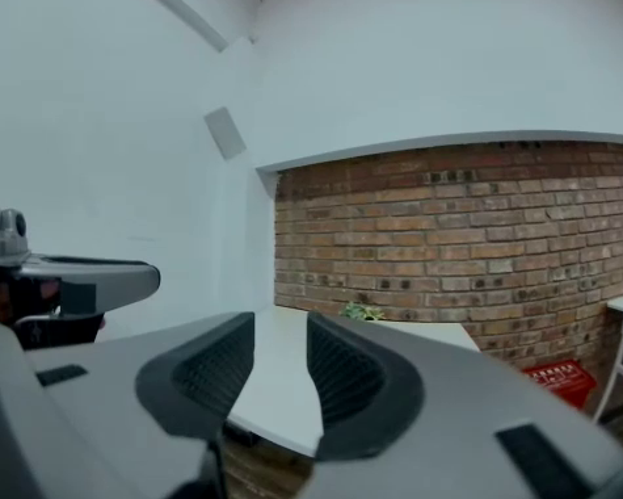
The real-world distance between the surface at (348, 167) and the surface at (433, 83) is approximately 19 inches.
The surface at (221, 183) appears at a camera distance of 32 inches.
The surface at (371, 276) has a depth from the camera of 32 inches.
Relative to the camera, the surface at (348, 167) is deeper than the surface at (133, 219) by 14 inches.
The distance from the camera to the surface at (433, 83) is 21 inches.
